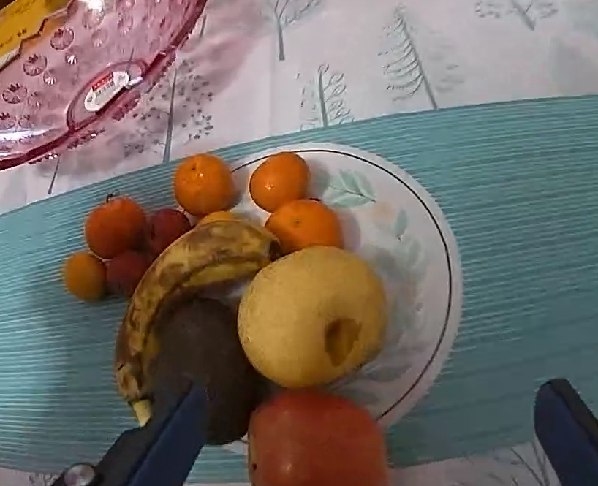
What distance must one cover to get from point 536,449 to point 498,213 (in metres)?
0.142

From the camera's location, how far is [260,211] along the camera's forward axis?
0.967ft

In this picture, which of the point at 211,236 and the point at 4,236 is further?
the point at 4,236

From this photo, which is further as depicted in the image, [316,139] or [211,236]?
[316,139]

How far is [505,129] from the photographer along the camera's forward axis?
0.925 ft

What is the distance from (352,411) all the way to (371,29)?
0.320 meters

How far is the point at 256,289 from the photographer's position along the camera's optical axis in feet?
0.663

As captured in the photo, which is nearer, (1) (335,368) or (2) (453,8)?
(1) (335,368)

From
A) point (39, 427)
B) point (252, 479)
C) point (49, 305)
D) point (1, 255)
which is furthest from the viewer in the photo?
point (1, 255)

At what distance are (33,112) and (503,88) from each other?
44.9cm

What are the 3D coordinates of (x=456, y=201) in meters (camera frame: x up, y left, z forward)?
(0.027, -0.098, 0.266)

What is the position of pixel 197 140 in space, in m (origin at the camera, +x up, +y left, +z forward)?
(0.080, 0.081, 0.342)

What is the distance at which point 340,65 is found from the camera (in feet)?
1.135

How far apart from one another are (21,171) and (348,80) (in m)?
0.336

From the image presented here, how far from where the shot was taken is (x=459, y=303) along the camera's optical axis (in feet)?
0.775

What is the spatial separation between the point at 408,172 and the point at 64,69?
39.9 centimetres

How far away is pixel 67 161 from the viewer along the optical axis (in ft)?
1.239

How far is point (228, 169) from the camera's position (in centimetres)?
29.1

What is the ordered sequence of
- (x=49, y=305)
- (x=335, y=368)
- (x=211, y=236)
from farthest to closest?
(x=49, y=305) > (x=211, y=236) > (x=335, y=368)

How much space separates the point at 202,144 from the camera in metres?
0.339

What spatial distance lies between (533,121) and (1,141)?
463 millimetres

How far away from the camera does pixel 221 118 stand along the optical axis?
0.347 m

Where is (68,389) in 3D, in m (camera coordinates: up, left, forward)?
(-0.098, 0.164, 0.271)
